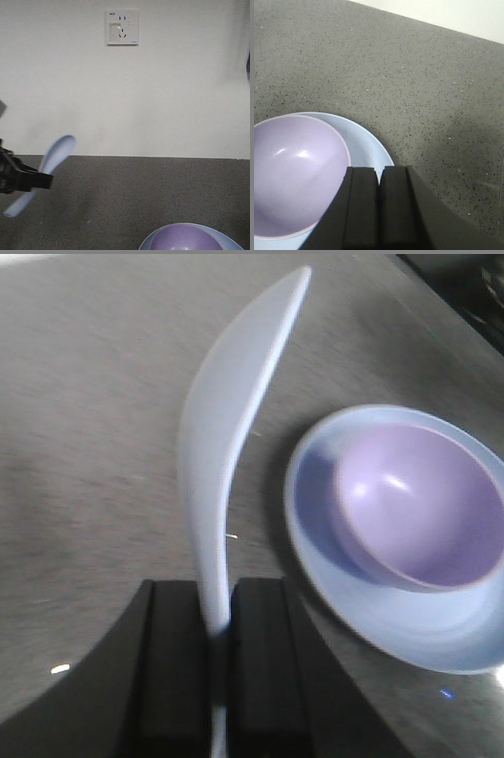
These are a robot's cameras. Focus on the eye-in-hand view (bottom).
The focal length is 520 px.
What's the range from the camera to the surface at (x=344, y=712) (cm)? 7.7 cm
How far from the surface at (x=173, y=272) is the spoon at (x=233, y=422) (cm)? 48.3 cm
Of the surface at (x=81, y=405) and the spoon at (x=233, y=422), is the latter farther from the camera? No
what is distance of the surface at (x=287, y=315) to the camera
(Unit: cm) 10.8 cm
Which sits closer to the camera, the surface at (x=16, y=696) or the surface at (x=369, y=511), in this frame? The surface at (x=16, y=696)
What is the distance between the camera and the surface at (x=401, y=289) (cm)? 61.8 cm
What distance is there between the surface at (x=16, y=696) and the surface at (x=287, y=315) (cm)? 28.4 cm
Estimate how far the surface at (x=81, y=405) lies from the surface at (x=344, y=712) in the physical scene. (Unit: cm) 38.3 cm
